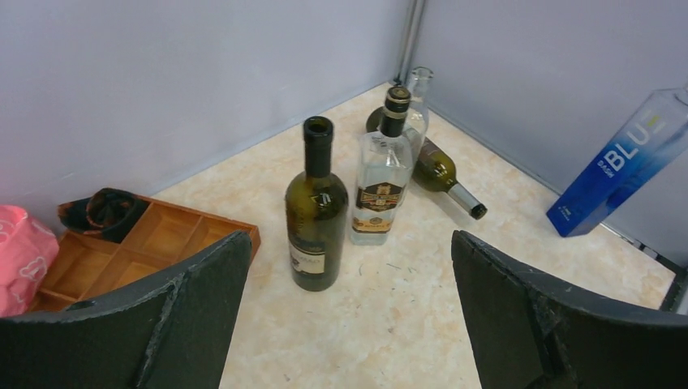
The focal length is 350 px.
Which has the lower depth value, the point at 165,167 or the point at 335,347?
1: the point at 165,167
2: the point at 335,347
2
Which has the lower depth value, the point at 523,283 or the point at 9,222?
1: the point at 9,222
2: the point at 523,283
2
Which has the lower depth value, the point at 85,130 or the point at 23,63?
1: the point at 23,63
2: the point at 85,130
1
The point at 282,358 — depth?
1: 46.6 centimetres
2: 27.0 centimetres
1
